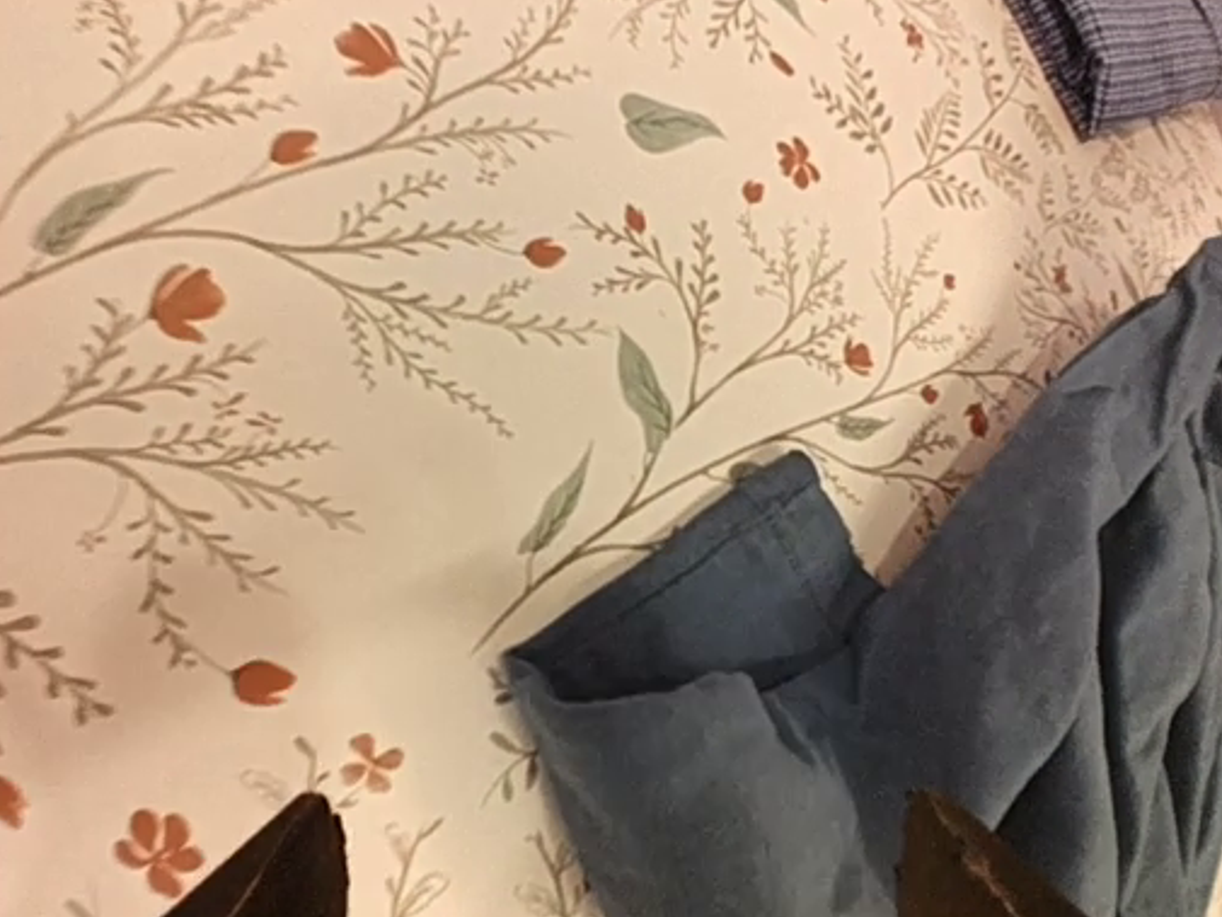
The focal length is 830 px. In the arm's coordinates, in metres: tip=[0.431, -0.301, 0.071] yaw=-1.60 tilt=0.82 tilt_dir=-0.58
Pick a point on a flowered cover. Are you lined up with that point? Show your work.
Flowered cover: pixel (361, 233)
Going straight down, the gripper lands at: (451, 753)
Gap right in the picture ≈ -0.024 m
Gap up in the picture ≈ 0.105 m
Picture right, in the arm's axes = (cos(yaw), sin(yaw)) = (cos(-1.60), sin(-1.60)) = (-0.029, -1.000)
Picture up, in the arm's axes = (-sin(yaw), cos(yaw)) = (1.000, -0.029)
Move = gap right × picture right + gap up × picture up = -0.024 × (-0.029, -1.000) + 0.105 × (1.000, -0.029) = (0.106, 0.021) m
New position = tip + move = (0.431, -0.301) + (0.106, 0.021) = (0.537, -0.280) m
Length of the move = √(0.106² + 0.021²) = 0.108 m
Lined up (within 0.02 m)? 0.108 ≥ 0.02, so no
